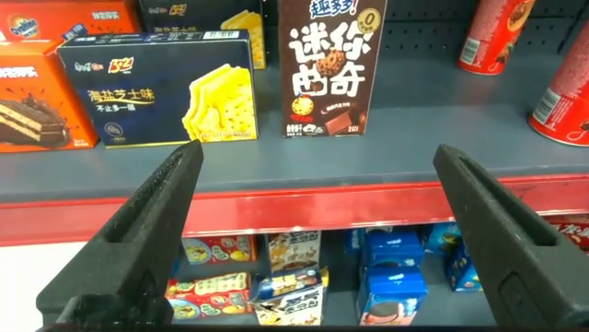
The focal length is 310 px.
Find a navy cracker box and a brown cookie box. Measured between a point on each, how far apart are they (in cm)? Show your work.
Navy cracker box: at (157, 88), depth ≈ 27.4 cm
Brown cookie box: at (329, 64), depth ≈ 27.8 cm
Offset in the image plane ≈ 15.7 cm
Depth offset = 27.8 − 27.4 = 0.4 cm
Total distance = √(offset in the image plane² + depth offset²) = √(15.7² + 0.4²) = 15.7 cm
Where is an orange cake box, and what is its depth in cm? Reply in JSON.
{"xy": [37, 97], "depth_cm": 27.2}
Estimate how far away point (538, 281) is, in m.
0.07
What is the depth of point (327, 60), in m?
0.28
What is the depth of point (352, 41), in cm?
26.7
